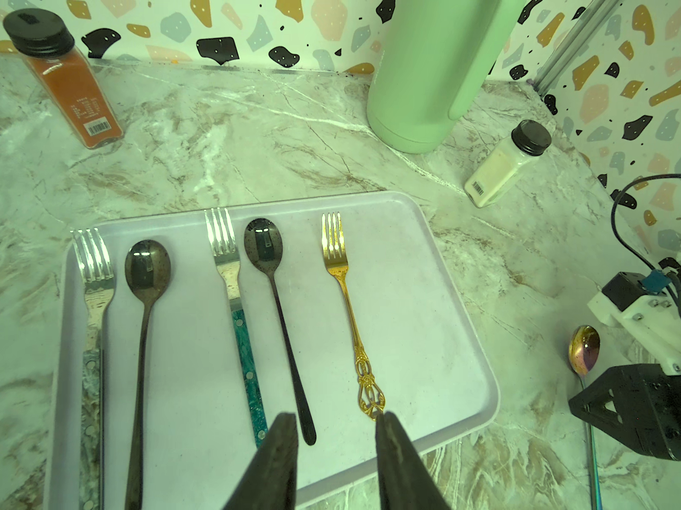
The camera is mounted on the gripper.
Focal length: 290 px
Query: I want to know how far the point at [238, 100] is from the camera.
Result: About 39.8 cm
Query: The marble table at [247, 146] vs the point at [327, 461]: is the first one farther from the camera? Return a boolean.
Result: True
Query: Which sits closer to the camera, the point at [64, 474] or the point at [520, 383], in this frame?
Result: The point at [64, 474]
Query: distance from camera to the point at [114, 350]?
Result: About 24.0 cm
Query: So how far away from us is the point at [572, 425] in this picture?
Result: About 30.2 cm
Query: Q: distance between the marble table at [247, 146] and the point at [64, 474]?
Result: About 33.3 cm
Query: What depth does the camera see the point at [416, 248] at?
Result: About 35.2 cm
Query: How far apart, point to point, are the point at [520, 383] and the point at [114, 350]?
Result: About 39.8 cm
